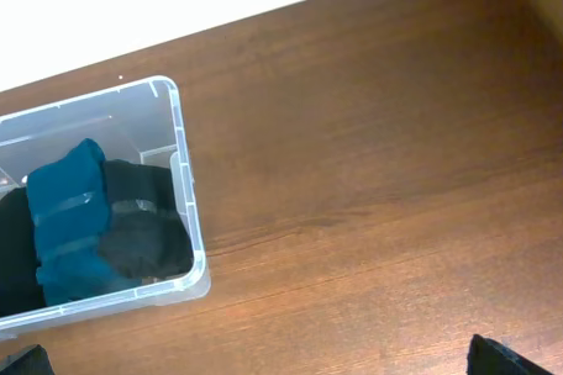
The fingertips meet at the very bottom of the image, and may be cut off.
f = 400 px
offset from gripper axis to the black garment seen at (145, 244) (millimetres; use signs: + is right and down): -120, 158
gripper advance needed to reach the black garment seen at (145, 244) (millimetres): 358
